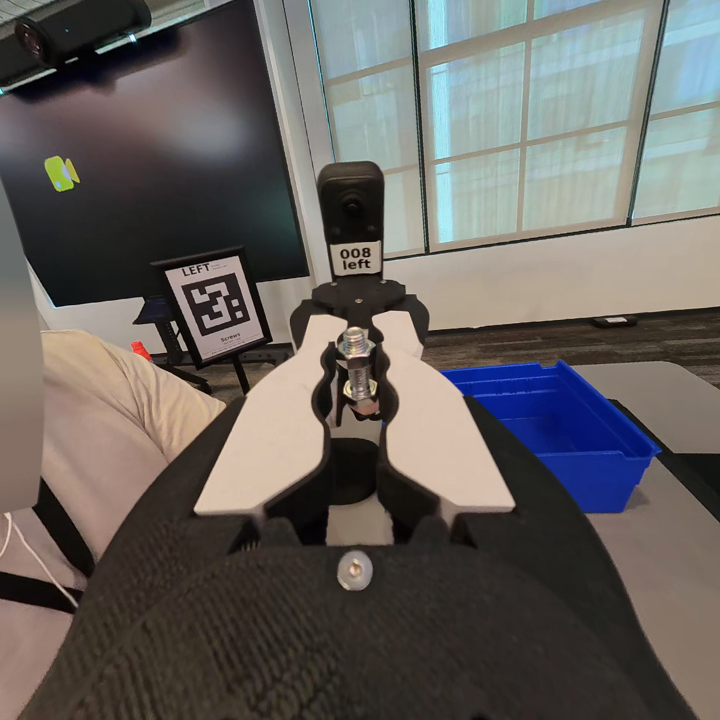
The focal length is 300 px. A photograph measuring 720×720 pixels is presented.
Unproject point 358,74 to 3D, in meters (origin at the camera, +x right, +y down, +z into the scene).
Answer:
(-0.013, -2.175, 2.300)

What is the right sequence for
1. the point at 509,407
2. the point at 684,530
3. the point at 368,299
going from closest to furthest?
the point at 368,299 → the point at 684,530 → the point at 509,407

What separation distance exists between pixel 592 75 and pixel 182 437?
3216mm

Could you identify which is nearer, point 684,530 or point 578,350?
point 684,530

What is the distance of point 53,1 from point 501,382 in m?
3.53

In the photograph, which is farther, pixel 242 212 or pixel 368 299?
pixel 242 212

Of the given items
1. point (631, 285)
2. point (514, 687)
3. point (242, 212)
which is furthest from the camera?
point (631, 285)

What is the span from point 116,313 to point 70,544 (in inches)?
138.69

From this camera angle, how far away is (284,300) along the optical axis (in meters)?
2.72

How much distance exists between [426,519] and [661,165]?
3.38 meters

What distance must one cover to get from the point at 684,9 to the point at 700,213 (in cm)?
126.6

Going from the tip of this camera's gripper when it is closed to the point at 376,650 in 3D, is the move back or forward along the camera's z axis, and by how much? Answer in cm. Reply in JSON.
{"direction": "back", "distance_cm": 10.4}

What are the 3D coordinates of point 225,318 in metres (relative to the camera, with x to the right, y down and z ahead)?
(-0.405, -0.124, 0.907)

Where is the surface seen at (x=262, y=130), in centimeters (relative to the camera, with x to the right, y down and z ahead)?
(-38.7, -91.3, 120.3)

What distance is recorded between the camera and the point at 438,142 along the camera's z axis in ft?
7.82

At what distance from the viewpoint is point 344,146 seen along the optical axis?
2.52 m

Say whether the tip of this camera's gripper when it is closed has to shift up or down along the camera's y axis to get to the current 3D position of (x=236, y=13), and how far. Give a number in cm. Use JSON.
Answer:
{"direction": "up", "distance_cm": 121.1}

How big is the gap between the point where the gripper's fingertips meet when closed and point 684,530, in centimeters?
43.6

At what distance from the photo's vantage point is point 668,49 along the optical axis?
6.427 feet

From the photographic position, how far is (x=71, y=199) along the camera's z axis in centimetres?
151.4

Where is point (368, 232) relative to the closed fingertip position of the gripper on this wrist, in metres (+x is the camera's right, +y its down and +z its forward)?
(0.008, -0.088, 0.076)

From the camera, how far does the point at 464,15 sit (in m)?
2.06

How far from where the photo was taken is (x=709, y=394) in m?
0.51

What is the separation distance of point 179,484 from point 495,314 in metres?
3.03

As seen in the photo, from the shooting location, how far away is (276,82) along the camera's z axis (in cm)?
202.6

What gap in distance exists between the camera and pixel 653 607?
271mm
